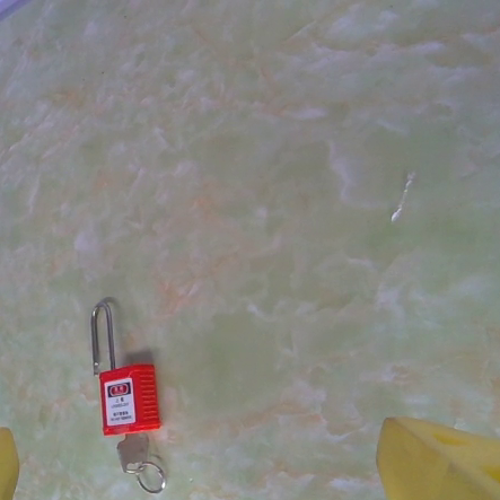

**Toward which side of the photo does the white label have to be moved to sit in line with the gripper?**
right

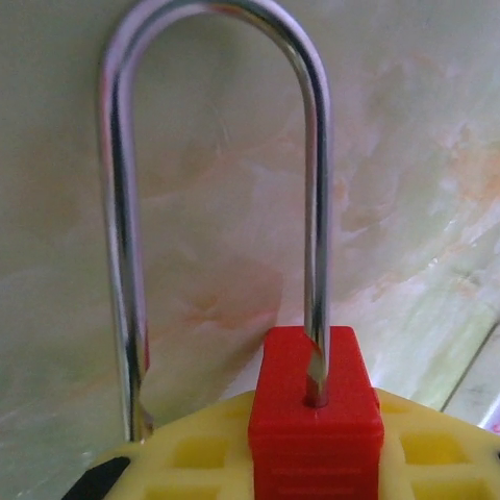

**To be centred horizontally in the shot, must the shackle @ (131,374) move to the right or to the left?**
right

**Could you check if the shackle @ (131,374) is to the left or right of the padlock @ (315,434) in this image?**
left

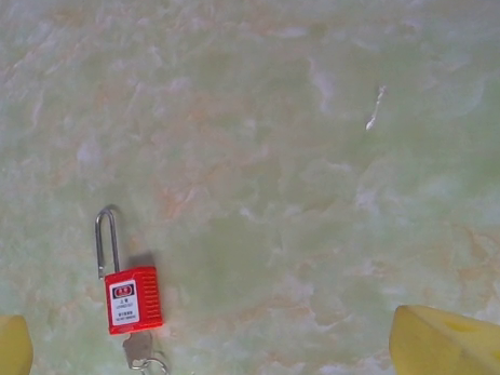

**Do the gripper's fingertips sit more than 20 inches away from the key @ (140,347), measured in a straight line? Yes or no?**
no

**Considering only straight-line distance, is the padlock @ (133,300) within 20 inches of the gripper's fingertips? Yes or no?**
yes

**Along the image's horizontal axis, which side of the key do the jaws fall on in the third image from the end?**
right

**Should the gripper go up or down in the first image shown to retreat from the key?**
up

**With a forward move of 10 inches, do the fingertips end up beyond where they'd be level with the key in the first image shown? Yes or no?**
yes

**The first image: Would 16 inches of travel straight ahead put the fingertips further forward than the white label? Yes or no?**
yes

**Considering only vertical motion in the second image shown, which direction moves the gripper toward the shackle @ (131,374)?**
up

